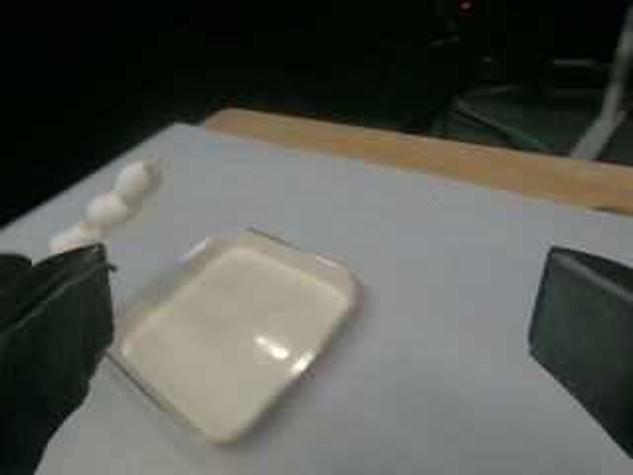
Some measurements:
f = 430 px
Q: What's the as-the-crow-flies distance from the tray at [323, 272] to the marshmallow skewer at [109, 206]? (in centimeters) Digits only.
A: 15.9
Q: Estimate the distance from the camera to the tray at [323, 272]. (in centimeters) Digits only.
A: 32.4
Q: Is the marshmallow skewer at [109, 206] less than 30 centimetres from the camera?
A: Yep.
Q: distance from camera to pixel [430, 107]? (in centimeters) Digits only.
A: 178.7
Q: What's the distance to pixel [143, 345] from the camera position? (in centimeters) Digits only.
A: 30.8
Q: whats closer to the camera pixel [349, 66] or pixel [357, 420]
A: pixel [357, 420]
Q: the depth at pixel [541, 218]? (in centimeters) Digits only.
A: 34.2
